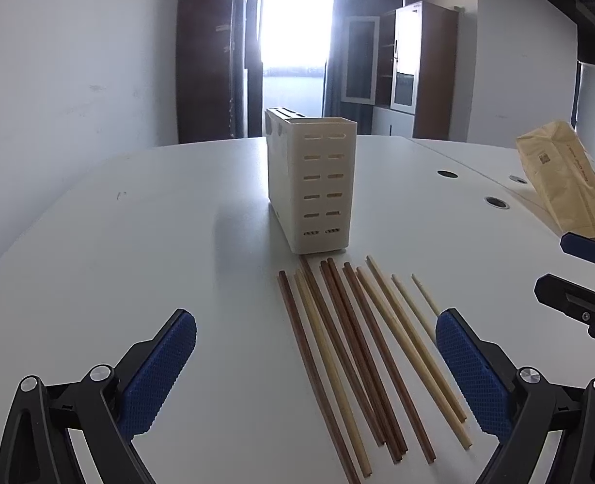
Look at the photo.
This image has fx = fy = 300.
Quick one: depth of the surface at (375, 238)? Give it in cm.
Estimated at 40.1 centimetres.
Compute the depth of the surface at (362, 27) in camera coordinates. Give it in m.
2.392 metres or so.
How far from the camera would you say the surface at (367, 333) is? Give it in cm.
The depth is 26.5 centimetres.
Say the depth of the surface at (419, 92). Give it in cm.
That's 202.5 centimetres.
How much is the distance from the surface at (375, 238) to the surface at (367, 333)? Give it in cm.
Approximately 16.9 centimetres.
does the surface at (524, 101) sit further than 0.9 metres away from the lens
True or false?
True
